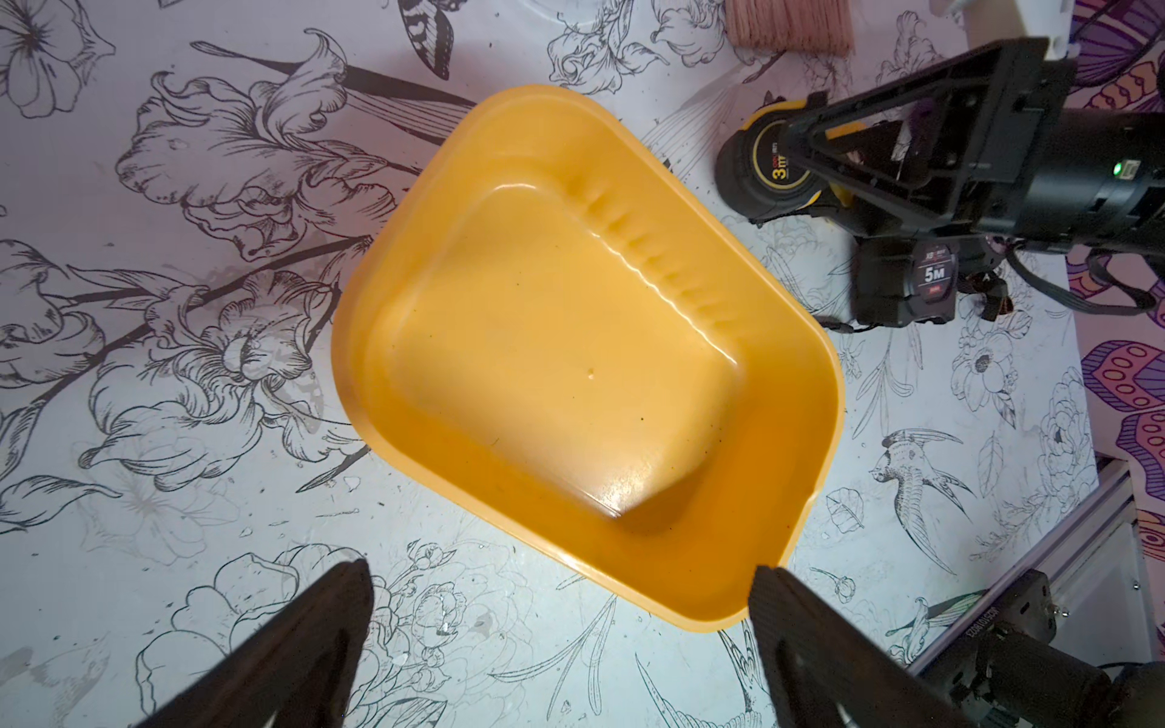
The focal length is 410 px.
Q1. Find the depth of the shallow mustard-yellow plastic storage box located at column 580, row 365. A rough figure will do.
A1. I'd say 24 cm.

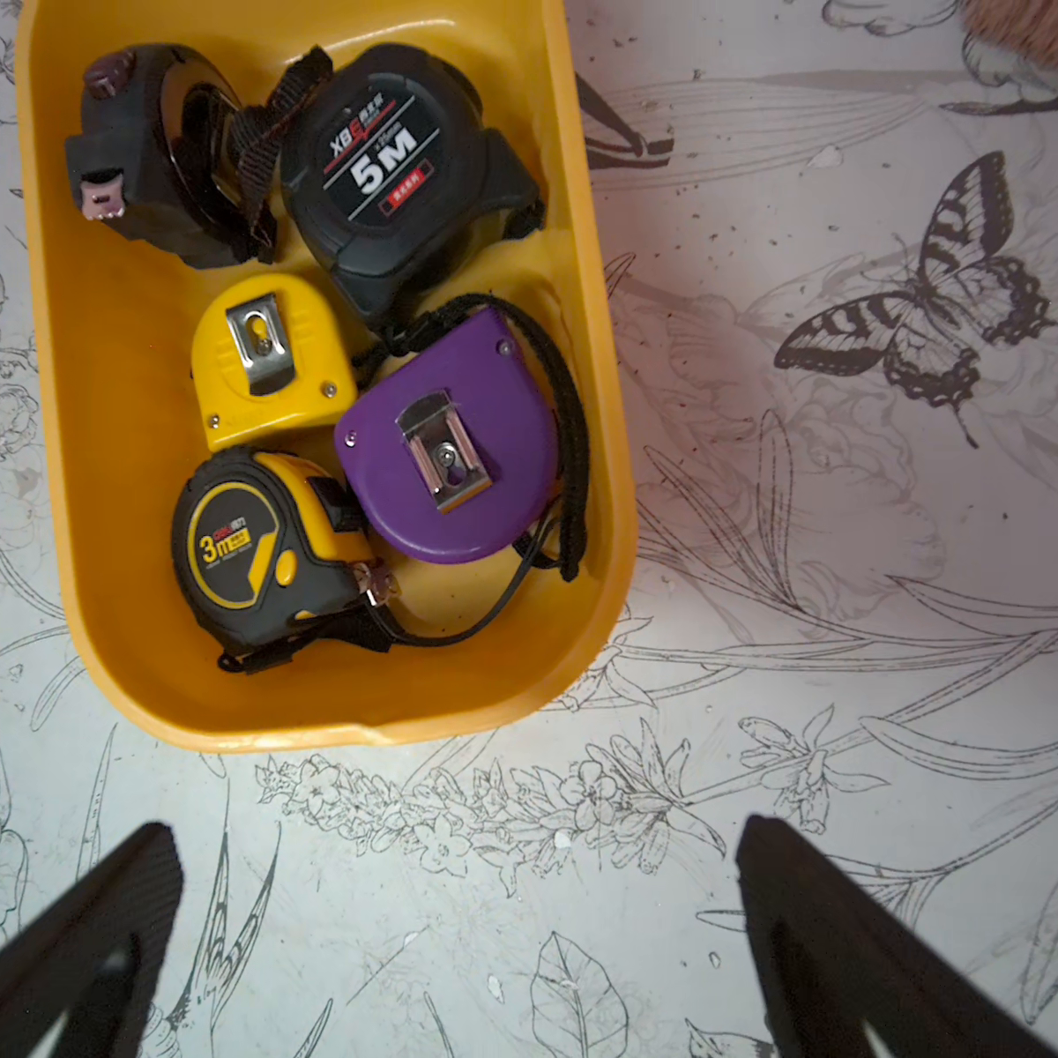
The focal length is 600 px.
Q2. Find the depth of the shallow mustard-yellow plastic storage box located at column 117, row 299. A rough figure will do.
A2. I'd say 20 cm.

